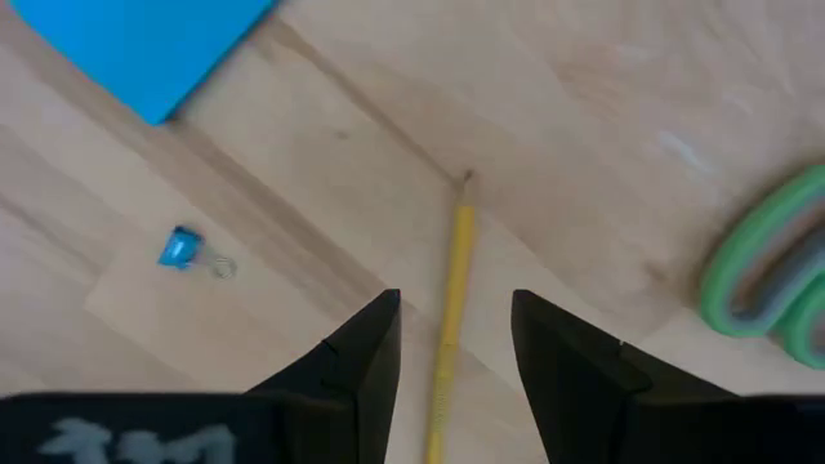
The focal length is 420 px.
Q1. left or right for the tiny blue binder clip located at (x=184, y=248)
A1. left

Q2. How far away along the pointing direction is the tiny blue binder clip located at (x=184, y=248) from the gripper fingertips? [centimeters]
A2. 4.8 cm

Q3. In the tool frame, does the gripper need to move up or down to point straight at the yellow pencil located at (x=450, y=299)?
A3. down

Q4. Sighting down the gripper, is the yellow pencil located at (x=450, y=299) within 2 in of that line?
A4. yes

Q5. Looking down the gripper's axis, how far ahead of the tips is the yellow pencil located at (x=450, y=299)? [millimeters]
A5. 48 mm

